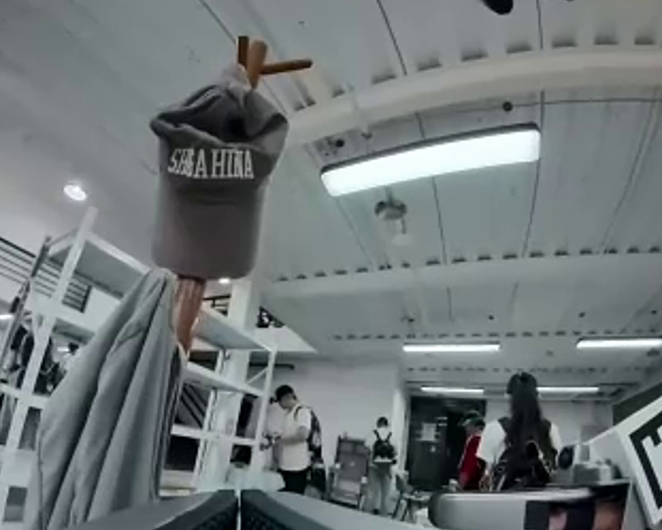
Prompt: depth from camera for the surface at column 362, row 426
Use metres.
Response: about 5.47 m

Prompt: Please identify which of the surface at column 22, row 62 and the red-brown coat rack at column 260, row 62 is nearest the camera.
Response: the red-brown coat rack at column 260, row 62

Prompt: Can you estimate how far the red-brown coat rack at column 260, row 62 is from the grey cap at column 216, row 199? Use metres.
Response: about 0.35 m

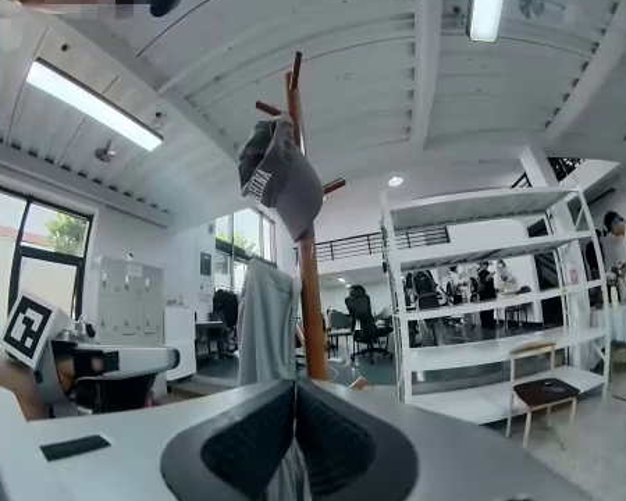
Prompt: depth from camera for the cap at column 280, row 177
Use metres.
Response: about 0.36 m

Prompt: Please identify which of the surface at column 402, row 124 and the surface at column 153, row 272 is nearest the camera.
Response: the surface at column 402, row 124

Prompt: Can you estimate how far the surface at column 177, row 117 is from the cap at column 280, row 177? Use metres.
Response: about 1.87 m

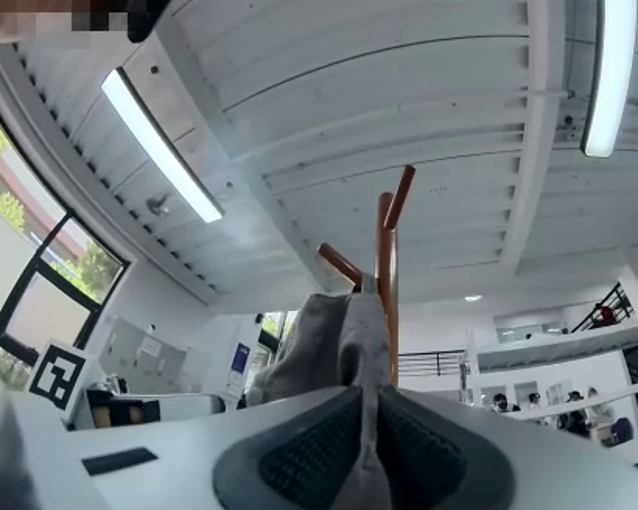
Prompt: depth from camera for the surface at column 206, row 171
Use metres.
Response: about 1.91 m

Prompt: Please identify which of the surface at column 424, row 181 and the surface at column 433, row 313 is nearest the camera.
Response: the surface at column 424, row 181

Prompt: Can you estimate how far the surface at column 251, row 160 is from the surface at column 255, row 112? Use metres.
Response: about 0.37 m

